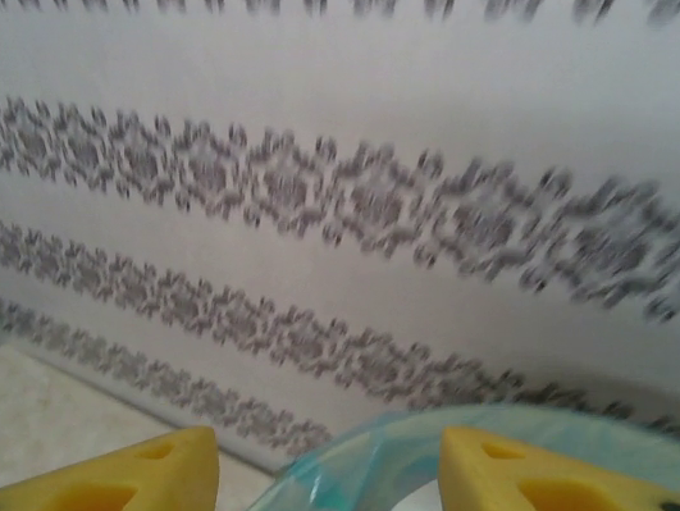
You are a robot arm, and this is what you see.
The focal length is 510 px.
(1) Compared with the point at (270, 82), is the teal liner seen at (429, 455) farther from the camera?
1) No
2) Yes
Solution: 1)
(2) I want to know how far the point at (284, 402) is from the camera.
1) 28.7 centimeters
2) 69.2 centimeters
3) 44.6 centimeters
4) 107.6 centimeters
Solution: 3)
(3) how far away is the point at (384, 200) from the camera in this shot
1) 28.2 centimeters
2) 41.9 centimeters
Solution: 1)
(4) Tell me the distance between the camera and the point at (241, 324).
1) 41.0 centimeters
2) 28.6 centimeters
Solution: 1)
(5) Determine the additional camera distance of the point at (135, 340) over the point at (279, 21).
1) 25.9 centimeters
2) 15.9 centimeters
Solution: 1)
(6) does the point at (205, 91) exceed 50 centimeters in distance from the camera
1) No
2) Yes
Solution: 1)
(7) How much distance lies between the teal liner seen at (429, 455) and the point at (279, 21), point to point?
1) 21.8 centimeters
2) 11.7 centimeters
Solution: 1)
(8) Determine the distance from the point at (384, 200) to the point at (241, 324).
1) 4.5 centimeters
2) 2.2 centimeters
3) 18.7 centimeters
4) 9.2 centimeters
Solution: 3)
